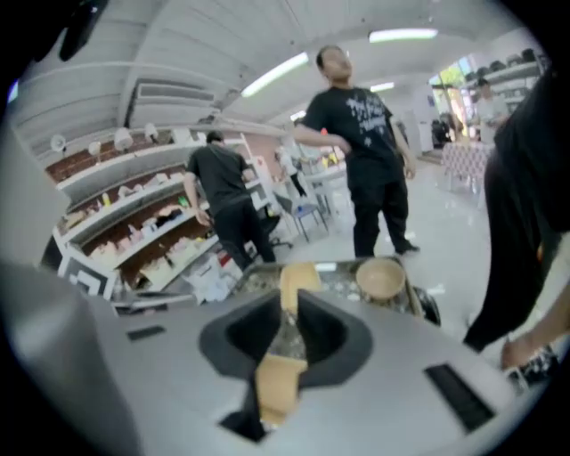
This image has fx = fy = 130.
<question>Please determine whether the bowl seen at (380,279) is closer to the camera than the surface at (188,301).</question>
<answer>no</answer>
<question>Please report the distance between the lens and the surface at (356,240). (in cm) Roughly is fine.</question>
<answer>87 centimetres</answer>
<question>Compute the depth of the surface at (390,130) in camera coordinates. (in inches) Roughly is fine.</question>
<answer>21 inches</answer>
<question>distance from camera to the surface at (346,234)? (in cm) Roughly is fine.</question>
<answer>166 centimetres</answer>
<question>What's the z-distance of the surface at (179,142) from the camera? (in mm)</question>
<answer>1295 millimetres</answer>
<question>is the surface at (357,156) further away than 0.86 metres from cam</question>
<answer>no</answer>
